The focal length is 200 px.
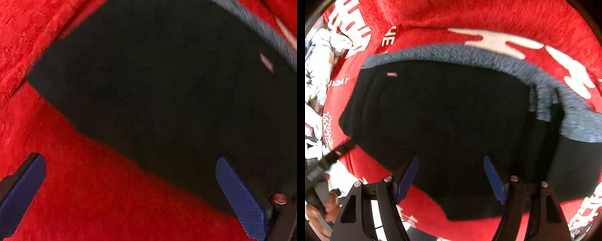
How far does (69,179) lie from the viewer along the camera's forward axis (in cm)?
14.5

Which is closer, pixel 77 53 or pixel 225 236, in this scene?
pixel 77 53

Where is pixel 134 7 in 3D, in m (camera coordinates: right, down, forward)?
(-0.010, -0.084, 0.135)

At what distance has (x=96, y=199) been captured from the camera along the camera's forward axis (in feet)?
0.49

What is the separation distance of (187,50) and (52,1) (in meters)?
0.13

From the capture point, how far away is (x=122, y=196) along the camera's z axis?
6.09 inches

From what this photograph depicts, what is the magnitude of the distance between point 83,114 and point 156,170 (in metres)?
0.06

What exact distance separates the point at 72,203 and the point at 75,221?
0.053 feet

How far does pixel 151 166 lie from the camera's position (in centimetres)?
13.0

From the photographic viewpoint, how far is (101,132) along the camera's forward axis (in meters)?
0.12

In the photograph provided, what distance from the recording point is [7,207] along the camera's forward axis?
0.07 meters

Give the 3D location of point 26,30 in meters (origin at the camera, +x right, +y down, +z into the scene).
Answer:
(-0.104, -0.075, 0.139)

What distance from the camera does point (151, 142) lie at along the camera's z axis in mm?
128

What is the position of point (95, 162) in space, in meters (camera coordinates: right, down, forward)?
(-0.040, 0.033, 0.151)

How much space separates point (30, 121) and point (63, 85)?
5.7cm

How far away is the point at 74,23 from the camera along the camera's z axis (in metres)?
0.16

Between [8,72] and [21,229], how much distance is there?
0.14 meters

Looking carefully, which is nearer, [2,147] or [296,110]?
[2,147]

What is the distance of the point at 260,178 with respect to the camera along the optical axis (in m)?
0.16

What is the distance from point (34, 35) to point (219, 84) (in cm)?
15.7

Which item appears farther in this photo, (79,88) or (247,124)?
(247,124)
